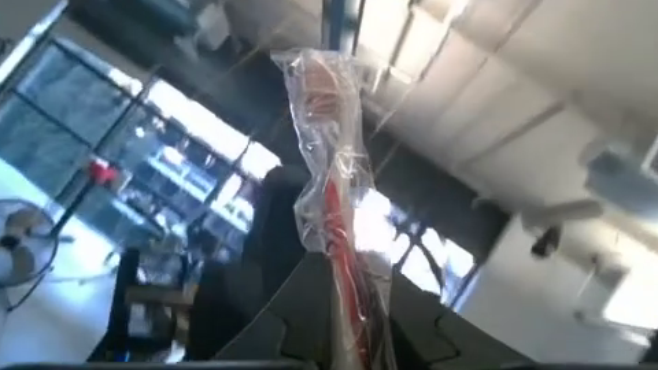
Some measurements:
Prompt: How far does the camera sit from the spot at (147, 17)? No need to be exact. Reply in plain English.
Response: The camera is separated from the spot at (147, 17) by 470 centimeters.

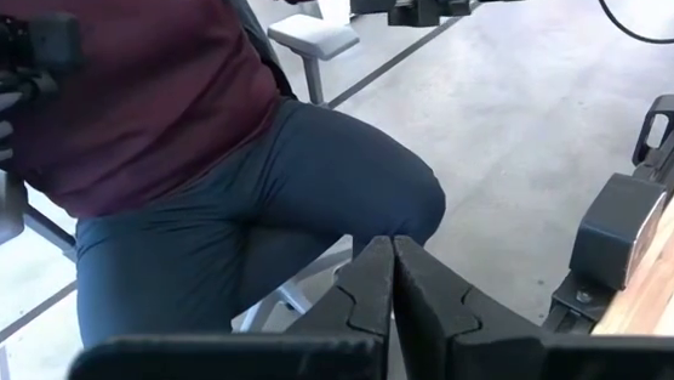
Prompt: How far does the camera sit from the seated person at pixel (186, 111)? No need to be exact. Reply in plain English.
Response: The camera is separated from the seated person at pixel (186, 111) by 54 centimeters.

